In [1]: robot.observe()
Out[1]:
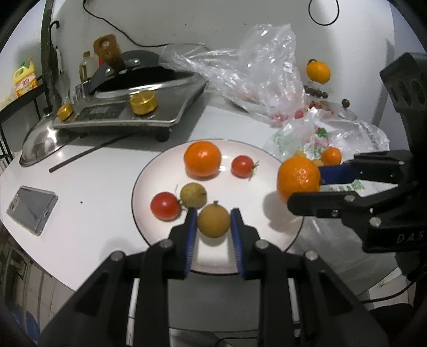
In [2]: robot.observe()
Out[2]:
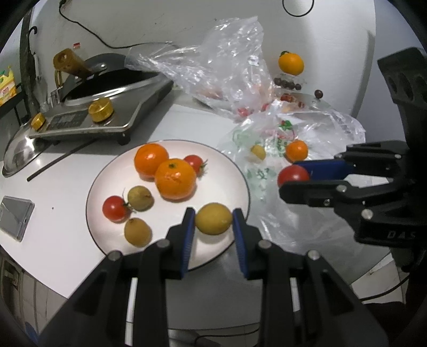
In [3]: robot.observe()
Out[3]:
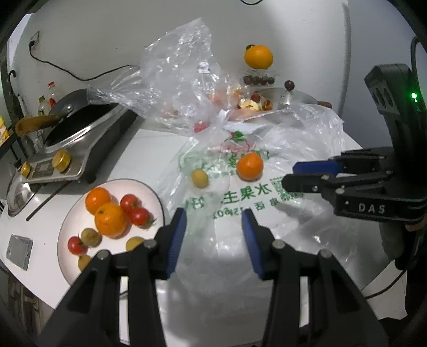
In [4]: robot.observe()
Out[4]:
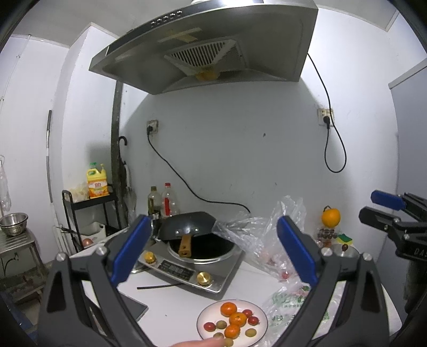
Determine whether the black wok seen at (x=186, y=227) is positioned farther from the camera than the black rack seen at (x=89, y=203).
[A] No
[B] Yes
[A] No
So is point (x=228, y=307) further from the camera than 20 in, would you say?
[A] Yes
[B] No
[B] No
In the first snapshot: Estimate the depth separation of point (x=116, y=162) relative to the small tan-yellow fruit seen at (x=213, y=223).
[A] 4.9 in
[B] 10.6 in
[A] 4.9 in
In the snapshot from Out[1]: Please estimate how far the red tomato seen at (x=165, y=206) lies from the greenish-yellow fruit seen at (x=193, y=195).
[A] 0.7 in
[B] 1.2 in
[B] 1.2 in
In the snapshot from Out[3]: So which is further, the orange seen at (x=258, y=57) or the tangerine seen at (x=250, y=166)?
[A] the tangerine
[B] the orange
[B] the orange
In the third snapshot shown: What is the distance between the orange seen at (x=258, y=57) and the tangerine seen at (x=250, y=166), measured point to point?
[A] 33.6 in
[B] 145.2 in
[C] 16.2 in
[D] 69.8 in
[C] 16.2 in
